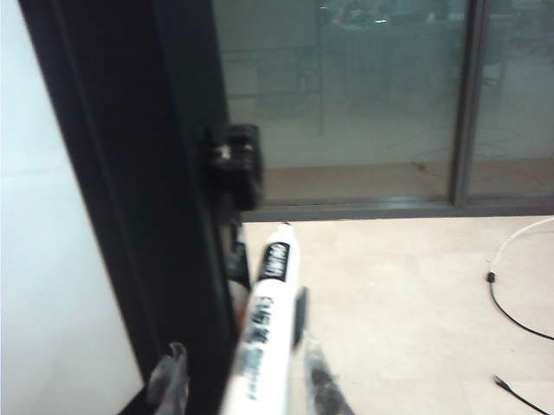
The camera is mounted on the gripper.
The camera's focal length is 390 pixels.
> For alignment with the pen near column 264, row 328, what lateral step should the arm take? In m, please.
0.004 to the right
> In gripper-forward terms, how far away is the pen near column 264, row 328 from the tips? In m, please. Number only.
0.011
